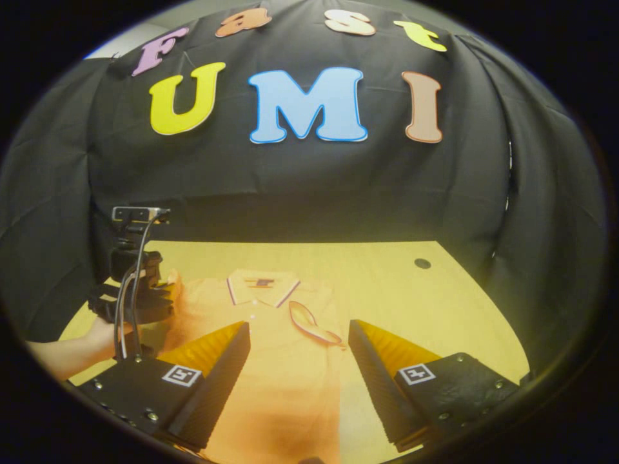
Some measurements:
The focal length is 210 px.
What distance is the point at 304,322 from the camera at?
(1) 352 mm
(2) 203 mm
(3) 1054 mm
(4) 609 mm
1

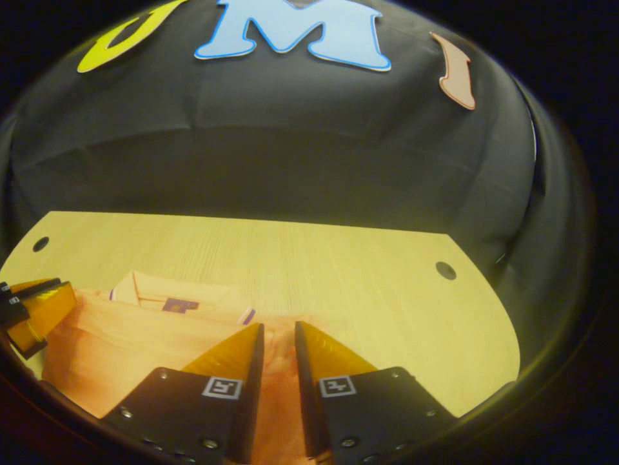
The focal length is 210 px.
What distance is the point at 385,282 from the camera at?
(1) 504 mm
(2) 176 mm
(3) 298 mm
3

